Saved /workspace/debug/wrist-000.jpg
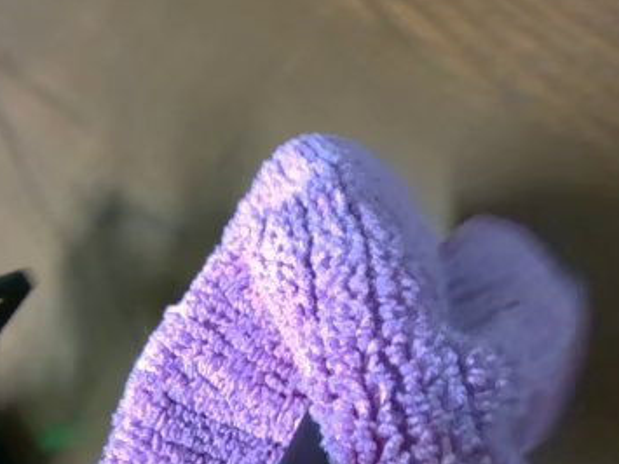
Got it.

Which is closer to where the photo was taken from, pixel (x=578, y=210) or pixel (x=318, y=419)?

Pixel (x=318, y=419).

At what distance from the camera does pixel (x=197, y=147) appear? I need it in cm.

Roughly 38.6 centimetres.

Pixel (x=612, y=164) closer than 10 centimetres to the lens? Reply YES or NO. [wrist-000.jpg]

NO.

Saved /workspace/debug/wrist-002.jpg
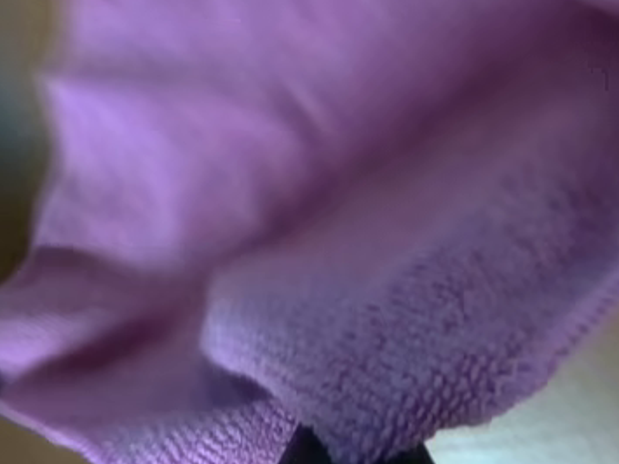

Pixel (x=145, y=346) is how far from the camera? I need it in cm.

Roughly 24.5 centimetres.

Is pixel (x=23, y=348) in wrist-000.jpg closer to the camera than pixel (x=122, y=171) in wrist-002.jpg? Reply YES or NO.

NO.

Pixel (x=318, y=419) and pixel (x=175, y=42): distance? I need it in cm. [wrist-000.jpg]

Roughly 38.7 centimetres.

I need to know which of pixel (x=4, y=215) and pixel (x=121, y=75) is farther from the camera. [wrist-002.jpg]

Pixel (x=4, y=215).

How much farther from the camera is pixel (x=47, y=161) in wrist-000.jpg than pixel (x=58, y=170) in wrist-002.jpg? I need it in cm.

15.9 centimetres.

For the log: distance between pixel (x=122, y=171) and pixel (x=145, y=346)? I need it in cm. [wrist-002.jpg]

Roughly 8.0 centimetres.

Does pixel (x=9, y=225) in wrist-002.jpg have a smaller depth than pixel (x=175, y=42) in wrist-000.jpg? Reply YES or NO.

YES.

